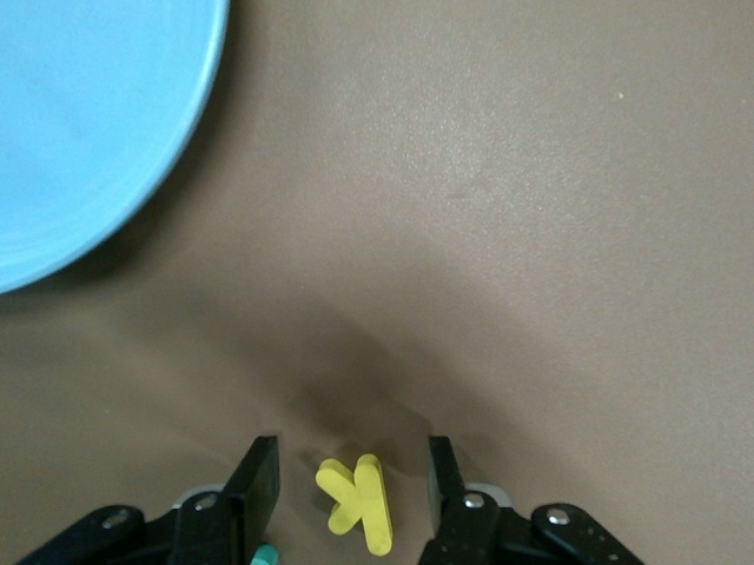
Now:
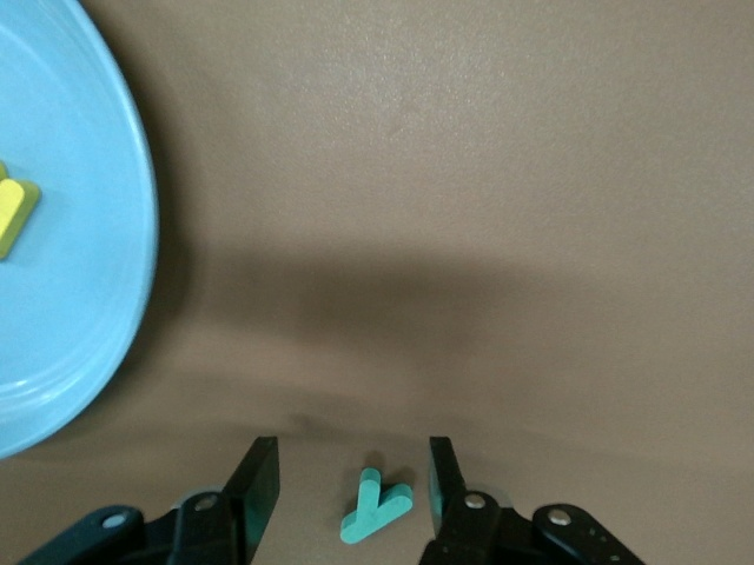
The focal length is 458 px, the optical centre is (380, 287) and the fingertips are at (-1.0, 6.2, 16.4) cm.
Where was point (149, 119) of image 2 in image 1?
[230, 56]
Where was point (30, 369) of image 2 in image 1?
out of view
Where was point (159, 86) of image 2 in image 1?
[258, 33]
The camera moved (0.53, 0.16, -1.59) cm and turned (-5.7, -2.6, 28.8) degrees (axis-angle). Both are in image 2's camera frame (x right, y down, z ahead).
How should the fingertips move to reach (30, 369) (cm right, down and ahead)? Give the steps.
In image 1: out of view, so can't triangulate
Depth by eye ≈ 17.0 cm
Right of the camera ≈ -13.2 cm
Down from the camera ≈ 3.1 cm
Offset = (right, down, depth) - fingertips = (-13.2, 3.1, 17.0) - (-1.0, 6.2, 16.4) = (-12.2, -3.1, 0.6) cm
Would closing now pinch that exact spot? no
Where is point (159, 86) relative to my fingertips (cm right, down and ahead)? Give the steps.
In image 1: (258, 33)
Lens distortion: small
Without the rotation = (258, 33) rotated by (5.7, 2.6, -28.8) degrees = (151, 68)
Disparity in y = 68 - 86 = -18 px
Pixels from centre = 68 - 287 = -219 px
Depth = (focal length * move down - pixels from centre * move ahead) / disparity = (458 * 0.16 - (-219) * (-1.59)) / (-18) = (73.28 - 348.21) / (-18) = -274.93 / (-18) = 15.3 cm
Right of the camera = (x - centre x) * depth / focal length = (159 - 380) * 15.3 / 458 = -7.4 cm
Down from the camera = (y - centre y) * depth / focal length = (86 - 287) * 15.3 / 458 = -6.7 cm
Offset = (right, down, depth) - fingertips = (-7.4, -6.7, 15.3) - (-1.0, 6.2, 16.4) = (-6.4, -12.9, -1.1) cm
Would closing now pinch that exact spot? no
